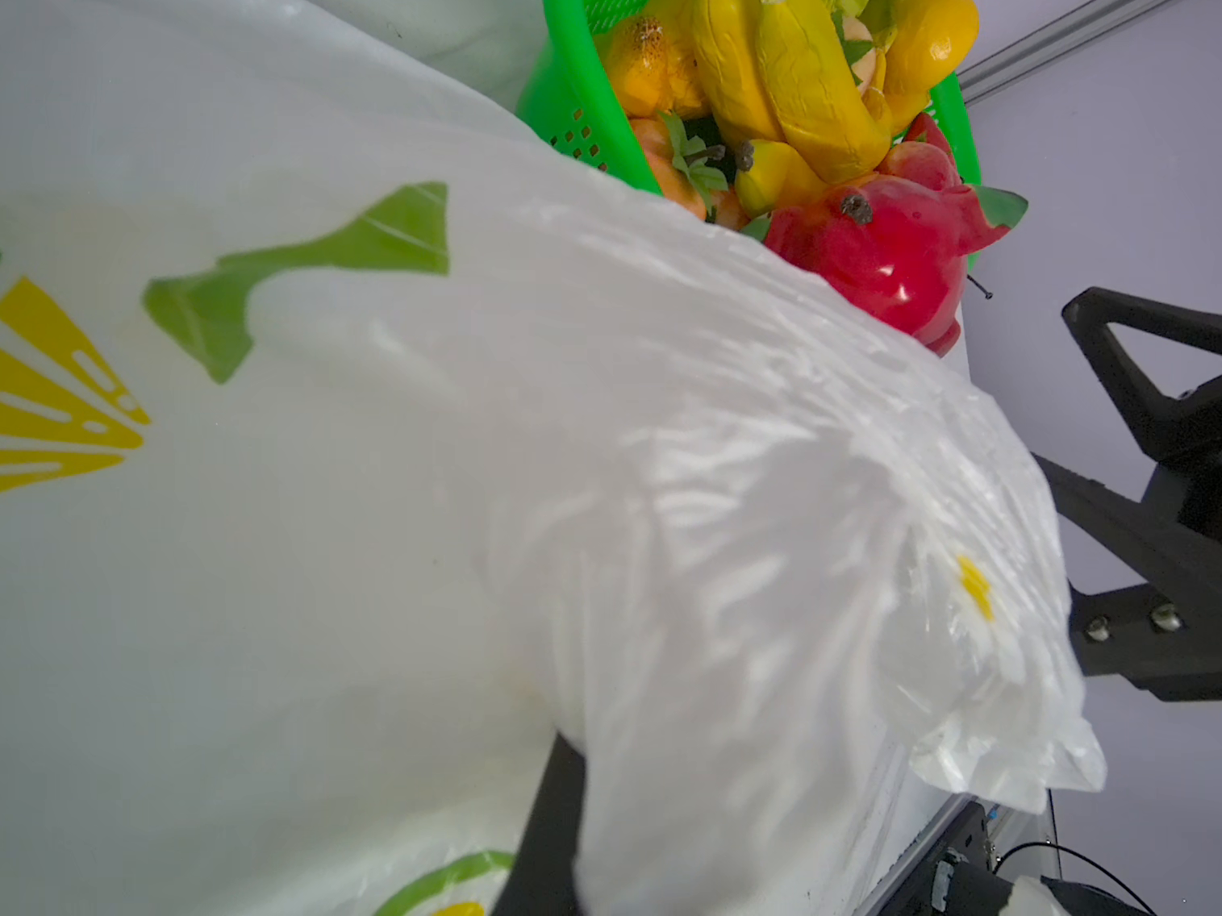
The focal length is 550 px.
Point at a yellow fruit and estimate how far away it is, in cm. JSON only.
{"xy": [841, 141], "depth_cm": 28.4}
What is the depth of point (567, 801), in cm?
7.1
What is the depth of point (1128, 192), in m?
0.586
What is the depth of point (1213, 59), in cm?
53.3
